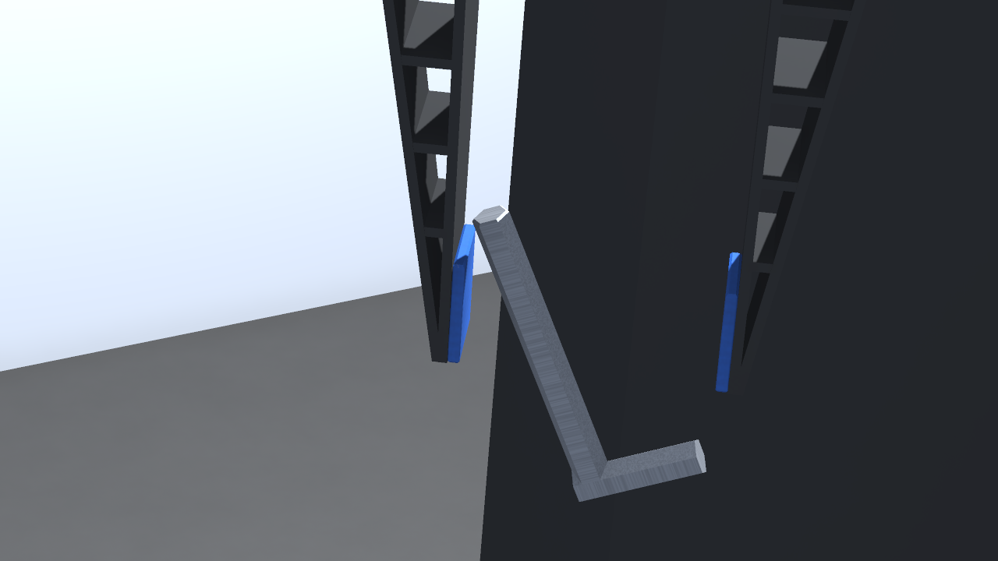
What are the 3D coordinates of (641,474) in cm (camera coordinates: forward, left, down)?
(60.9, -2.8, 3.8)

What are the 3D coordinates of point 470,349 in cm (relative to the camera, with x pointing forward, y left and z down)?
(293.2, 2.7, 6.5)

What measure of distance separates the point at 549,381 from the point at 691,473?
34mm

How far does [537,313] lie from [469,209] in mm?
2430

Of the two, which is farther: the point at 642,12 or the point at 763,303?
the point at 642,12

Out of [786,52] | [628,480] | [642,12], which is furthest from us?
[642,12]

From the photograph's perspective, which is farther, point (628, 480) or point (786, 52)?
point (628, 480)

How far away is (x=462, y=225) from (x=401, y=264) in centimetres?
241.6

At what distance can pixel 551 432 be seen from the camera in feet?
3.588

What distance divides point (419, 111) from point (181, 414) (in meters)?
2.234

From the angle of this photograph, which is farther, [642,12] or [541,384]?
[642,12]

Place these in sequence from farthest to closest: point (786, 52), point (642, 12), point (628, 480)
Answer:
point (642, 12), point (628, 480), point (786, 52)

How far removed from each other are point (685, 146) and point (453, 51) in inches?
18.14

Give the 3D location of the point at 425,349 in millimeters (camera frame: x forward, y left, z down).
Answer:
(2926, 70, 65)

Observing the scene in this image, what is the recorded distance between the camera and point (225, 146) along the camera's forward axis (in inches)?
112.09

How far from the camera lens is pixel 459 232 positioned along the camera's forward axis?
0.592 meters

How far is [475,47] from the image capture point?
0.583 meters

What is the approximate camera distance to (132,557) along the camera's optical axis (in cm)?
258.3

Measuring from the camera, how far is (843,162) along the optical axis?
106.2 cm

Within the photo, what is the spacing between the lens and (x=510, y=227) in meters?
0.588

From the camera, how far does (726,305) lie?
0.582 m

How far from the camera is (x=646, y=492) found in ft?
3.534

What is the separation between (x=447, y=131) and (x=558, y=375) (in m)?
0.057
